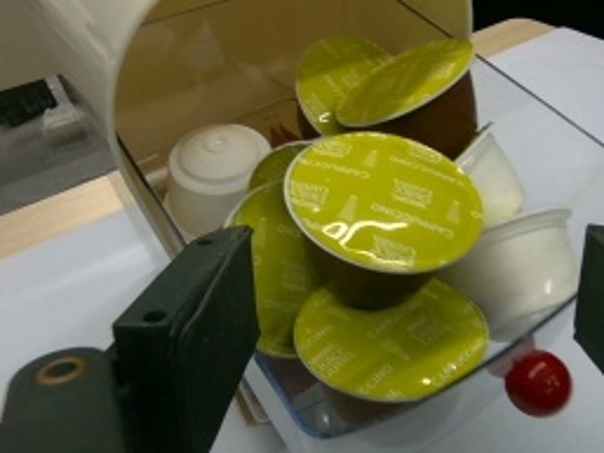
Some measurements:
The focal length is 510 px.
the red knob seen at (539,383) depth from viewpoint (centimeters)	13.0
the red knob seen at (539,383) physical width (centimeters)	1.6
